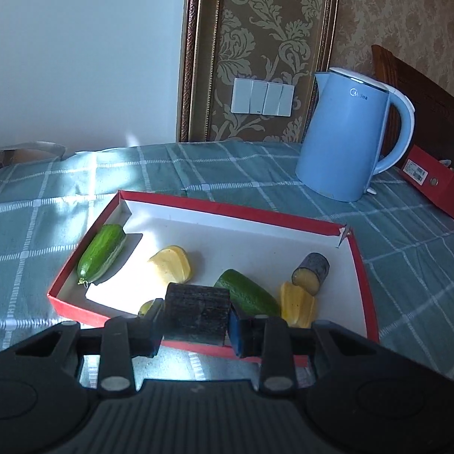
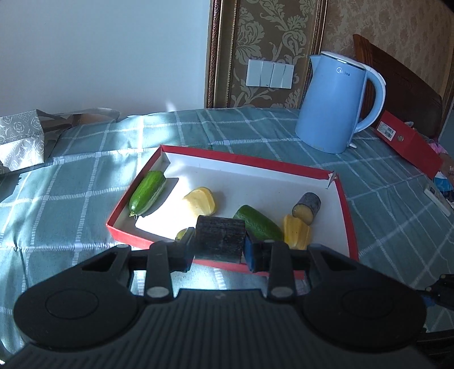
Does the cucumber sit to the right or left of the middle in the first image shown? Left.
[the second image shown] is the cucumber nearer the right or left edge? Left.
